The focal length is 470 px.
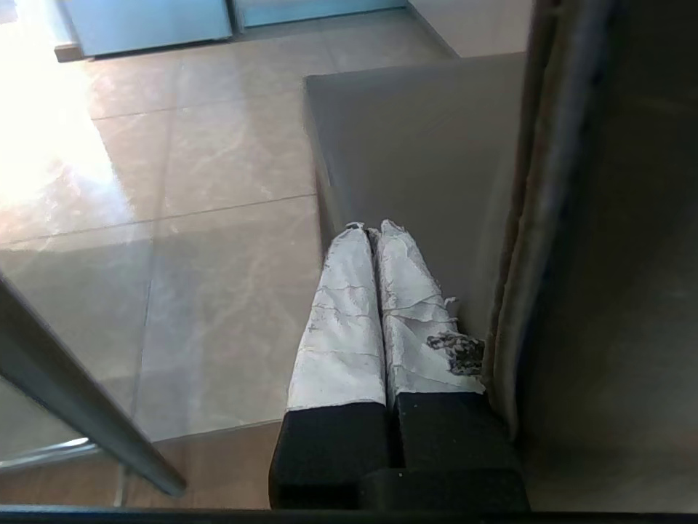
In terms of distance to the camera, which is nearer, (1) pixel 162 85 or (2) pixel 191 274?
(2) pixel 191 274

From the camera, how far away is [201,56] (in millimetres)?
1831

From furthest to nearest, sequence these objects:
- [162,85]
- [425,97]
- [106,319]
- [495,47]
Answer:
[162,85]
[495,47]
[106,319]
[425,97]

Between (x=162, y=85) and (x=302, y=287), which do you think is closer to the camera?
(x=302, y=287)

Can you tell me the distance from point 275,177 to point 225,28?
98.5cm

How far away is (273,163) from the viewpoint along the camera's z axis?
1.317m

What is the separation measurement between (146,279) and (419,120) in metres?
0.835

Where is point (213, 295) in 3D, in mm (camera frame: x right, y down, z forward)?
(-291, 71, 999)

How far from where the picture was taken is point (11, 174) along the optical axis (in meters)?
1.350

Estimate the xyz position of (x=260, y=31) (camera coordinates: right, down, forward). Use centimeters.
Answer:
(-36.9, -95.4, 195.8)

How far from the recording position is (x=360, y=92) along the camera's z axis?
44.6 centimetres

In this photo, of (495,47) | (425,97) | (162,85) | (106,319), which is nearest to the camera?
(425,97)

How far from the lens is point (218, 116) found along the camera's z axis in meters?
1.512

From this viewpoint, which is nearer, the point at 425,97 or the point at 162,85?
the point at 425,97

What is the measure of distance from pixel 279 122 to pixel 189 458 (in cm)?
103.5

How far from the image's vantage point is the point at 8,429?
31.70 inches

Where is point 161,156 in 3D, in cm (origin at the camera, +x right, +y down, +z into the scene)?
(-55.6, -31.2, 137.7)

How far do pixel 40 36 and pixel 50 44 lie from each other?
115mm

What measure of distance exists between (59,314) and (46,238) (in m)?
0.282

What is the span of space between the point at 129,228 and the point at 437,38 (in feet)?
4.324

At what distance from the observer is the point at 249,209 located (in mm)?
1188

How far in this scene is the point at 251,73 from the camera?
1708 millimetres

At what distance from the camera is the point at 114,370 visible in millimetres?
883
